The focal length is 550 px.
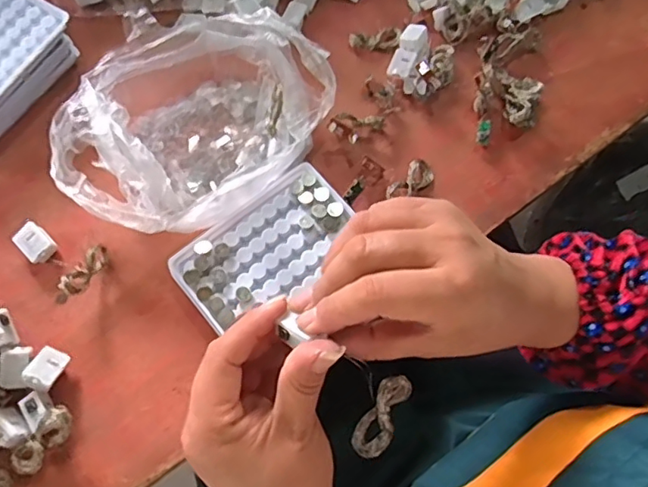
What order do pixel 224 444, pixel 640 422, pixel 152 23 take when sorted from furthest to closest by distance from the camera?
pixel 152 23, pixel 640 422, pixel 224 444

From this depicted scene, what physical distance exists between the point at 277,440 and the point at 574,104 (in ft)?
1.264

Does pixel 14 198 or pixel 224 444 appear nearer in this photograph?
pixel 224 444

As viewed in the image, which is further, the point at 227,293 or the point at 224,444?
the point at 227,293

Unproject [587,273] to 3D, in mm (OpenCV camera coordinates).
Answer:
(149, 17, 308)

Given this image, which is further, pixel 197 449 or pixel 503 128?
pixel 503 128

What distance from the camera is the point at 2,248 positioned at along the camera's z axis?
42.2 centimetres

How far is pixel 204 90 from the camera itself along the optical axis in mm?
472

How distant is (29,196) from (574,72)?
474 millimetres

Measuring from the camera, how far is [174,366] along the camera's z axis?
1.297 ft

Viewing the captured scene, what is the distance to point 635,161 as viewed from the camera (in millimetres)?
831

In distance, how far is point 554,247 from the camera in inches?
13.51

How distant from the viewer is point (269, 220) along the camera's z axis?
1.349ft

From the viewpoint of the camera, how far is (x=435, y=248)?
257 mm

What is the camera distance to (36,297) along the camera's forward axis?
413mm

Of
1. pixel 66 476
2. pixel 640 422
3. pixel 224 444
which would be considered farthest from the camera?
pixel 66 476

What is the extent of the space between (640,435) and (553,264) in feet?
0.323

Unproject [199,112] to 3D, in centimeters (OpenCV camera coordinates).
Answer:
(-10.5, -11.1, 46.6)

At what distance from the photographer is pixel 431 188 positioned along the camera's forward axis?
0.443 m

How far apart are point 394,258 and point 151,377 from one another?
0.225m

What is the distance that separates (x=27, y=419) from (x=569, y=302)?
0.346 meters

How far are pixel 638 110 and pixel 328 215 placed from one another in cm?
29.2

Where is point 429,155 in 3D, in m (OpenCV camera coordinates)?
(0.088, -0.073, 0.454)
